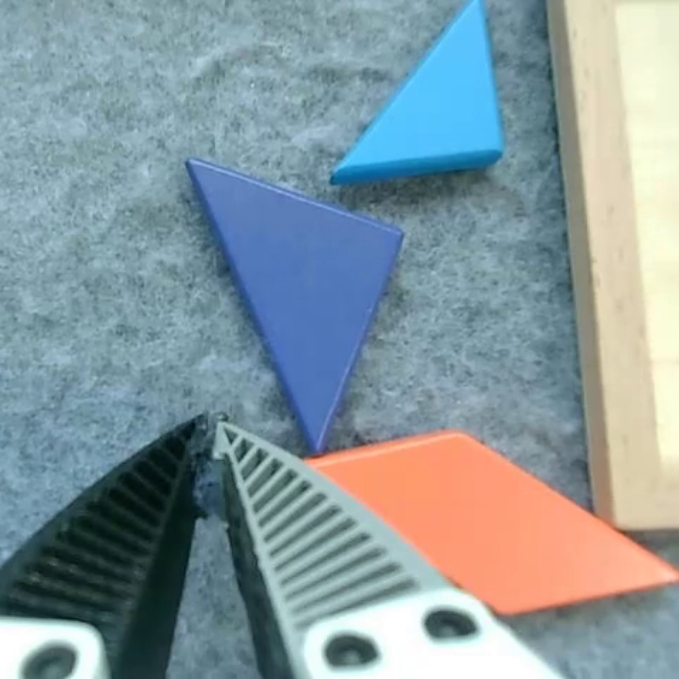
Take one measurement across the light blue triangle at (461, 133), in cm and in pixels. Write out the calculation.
Physical span ≈ 2.4 cm
Edges: (401, 86), (494, 160)
Span in pixels = √((494 − 401)² + (160 − 86)²) = 119 px
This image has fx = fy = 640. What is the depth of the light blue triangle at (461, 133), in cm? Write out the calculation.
Distance = focal length × physical span ÷ span in pixels = 640 × 2.4 ÷ 119 = 12.9 cm
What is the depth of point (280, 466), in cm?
11.1
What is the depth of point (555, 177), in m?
0.133
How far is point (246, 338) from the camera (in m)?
0.136
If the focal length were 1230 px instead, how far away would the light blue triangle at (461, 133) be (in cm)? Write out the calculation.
Distance = focal length × physical span ÷ span in pixels = 1230 × 2.4 ÷ 119 = 24.8 cm
